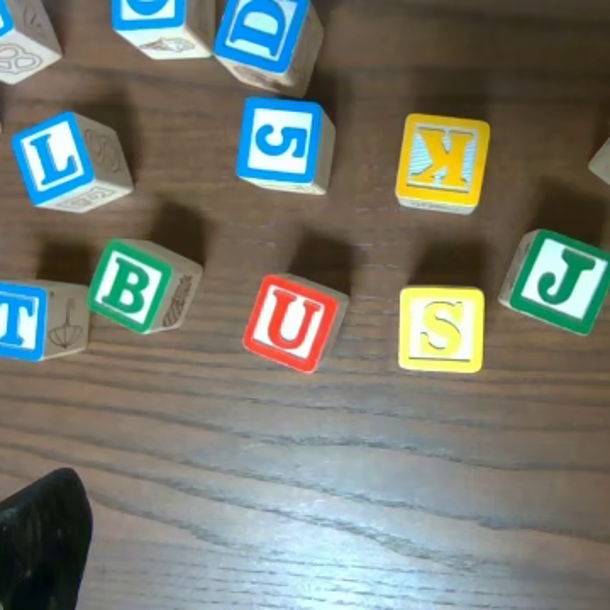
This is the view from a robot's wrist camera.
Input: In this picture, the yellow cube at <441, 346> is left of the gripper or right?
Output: right
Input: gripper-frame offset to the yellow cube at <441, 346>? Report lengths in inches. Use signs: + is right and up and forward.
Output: 1.3, -1.0, 4.0
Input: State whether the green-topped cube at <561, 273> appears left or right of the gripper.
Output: right
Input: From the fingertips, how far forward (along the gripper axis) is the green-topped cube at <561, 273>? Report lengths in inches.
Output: 4.2
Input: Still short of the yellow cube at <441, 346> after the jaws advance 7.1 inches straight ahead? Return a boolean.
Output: False
